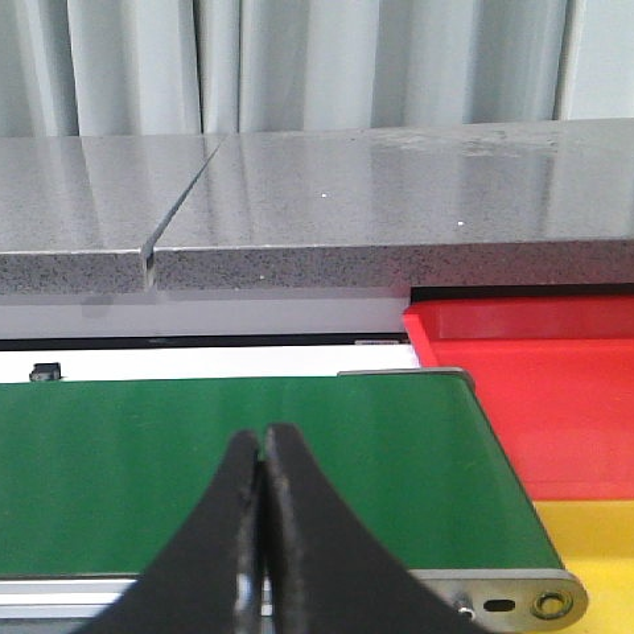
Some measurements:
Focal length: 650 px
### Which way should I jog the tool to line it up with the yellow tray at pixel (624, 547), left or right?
Right

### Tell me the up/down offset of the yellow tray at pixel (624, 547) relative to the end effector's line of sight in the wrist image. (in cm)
Down: 16.5 cm

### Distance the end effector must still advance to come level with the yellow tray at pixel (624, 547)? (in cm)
Around 17.5 cm

